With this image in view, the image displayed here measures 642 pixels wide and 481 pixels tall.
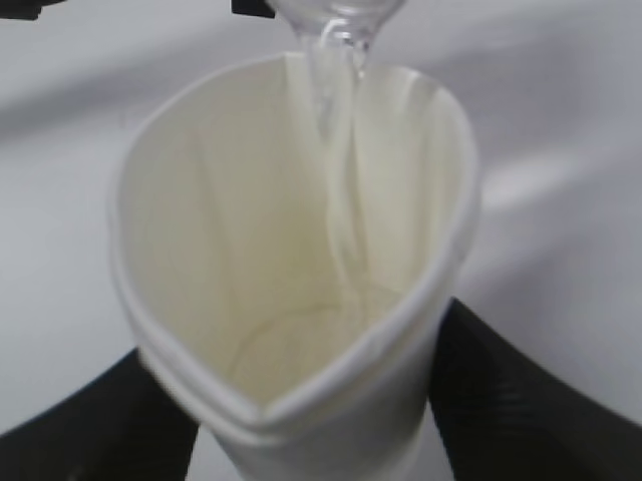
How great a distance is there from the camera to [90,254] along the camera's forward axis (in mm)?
276

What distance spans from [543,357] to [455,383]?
11.3cm

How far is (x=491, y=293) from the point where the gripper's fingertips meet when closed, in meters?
0.120

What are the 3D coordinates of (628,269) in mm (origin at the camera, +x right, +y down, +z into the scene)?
(130, 20, 211)

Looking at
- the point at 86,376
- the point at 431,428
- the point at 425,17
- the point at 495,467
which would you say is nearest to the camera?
the point at 495,467

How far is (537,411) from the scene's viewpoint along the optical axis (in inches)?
2.85

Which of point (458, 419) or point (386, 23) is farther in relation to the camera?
point (386, 23)

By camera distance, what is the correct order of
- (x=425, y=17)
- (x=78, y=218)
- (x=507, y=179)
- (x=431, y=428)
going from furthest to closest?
(x=425, y=17)
(x=78, y=218)
(x=507, y=179)
(x=431, y=428)

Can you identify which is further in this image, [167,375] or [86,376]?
[86,376]

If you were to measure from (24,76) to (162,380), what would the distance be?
46.2 centimetres

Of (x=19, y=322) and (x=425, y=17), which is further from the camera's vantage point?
(x=425, y=17)

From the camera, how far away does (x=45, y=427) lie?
0.226ft

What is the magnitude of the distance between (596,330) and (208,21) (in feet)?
1.326

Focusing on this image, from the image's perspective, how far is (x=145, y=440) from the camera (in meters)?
0.076

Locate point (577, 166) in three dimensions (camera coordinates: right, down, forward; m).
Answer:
(0.131, -0.029, 0.256)

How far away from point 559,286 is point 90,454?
198mm

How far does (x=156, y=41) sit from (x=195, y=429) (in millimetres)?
417

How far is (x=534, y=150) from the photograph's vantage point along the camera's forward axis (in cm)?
26.9

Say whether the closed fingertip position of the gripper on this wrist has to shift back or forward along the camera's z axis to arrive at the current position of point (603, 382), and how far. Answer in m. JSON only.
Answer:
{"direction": "forward", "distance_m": 0.062}

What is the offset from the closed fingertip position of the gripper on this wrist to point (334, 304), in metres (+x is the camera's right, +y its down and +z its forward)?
(0.005, 0.001, 0.035)

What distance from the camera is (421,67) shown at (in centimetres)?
34.4

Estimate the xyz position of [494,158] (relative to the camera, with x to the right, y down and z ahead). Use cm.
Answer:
(9.3, -3.5, 27.1)

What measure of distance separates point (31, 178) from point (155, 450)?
1.027 feet

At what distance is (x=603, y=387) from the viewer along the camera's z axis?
181mm

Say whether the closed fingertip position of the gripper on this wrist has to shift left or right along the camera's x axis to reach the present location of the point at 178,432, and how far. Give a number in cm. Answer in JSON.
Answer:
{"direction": "left", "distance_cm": 2.6}

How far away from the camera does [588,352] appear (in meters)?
0.191

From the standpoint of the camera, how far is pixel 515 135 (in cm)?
28.0
